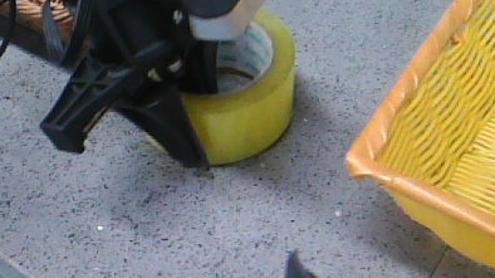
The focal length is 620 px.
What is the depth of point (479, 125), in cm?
38.7
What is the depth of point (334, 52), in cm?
47.0
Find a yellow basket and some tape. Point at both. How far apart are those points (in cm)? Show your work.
Yellow basket: at (471, 140), depth ≈ 38.0 cm
Tape: at (239, 121), depth ≈ 37.8 cm
Offset in the image plane ≈ 14.2 cm
Depth offset = 38.0 - 37.8 = 0.2 cm
Total distance = √(offset in the image plane² + depth offset²) = √(14.2² + 0.2²) = 14.2 cm
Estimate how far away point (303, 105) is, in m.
0.437
